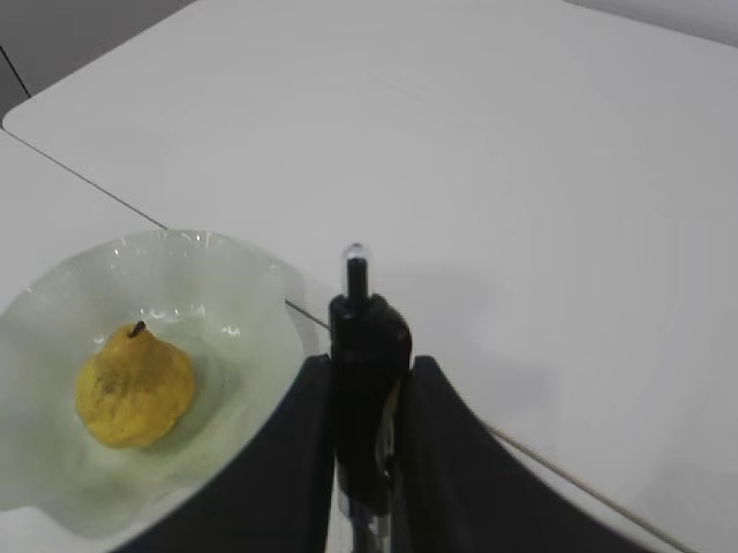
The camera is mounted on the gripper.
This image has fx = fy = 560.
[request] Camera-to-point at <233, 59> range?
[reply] ~716mm
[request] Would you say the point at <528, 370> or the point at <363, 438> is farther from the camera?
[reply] The point at <528, 370>
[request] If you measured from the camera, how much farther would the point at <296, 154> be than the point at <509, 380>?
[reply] ~178mm
